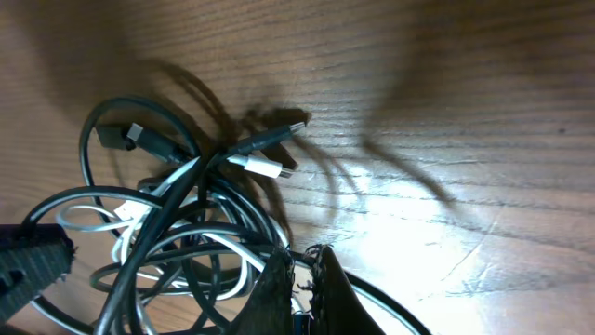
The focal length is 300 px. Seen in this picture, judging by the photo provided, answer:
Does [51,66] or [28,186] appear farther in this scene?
[28,186]

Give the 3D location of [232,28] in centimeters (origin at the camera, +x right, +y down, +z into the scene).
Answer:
(-2.8, -6.3, 13.6)

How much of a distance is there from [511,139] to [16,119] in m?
0.319

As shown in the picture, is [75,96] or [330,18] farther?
[75,96]

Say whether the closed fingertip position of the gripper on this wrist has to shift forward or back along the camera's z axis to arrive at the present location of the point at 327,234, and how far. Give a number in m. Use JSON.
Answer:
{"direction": "forward", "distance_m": 0.060}

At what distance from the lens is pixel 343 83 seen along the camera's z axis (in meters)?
0.126

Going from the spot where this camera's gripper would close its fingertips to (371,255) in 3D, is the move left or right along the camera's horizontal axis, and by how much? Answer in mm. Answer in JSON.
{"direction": "right", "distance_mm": 38}

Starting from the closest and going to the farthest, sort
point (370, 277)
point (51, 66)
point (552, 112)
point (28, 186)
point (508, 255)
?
point (552, 112)
point (508, 255)
point (370, 277)
point (51, 66)
point (28, 186)

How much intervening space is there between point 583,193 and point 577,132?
0.074 feet

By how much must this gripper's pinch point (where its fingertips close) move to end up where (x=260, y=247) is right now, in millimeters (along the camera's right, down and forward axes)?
(-16, 4, 47)

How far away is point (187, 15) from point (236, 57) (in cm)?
3.2

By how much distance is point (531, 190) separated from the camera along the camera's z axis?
0.112m

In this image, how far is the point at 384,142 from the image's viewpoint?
12.8cm

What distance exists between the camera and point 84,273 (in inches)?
10.75

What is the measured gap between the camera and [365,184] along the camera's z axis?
0.137m

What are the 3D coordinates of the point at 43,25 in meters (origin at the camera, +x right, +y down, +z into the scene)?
(-0.155, -0.087, 0.184)

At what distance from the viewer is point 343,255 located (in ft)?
0.508

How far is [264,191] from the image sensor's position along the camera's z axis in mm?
161

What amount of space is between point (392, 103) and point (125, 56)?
0.480ft

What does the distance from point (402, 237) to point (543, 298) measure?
0.195 ft

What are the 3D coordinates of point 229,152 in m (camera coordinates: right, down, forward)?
(-0.032, -0.007, 0.146)

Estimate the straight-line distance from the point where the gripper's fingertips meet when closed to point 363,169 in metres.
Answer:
0.061

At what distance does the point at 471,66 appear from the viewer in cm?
10.6

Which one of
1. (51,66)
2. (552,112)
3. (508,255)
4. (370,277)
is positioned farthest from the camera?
(51,66)

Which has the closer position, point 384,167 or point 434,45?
point 434,45

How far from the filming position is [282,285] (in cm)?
7.0

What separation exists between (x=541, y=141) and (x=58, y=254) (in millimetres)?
195
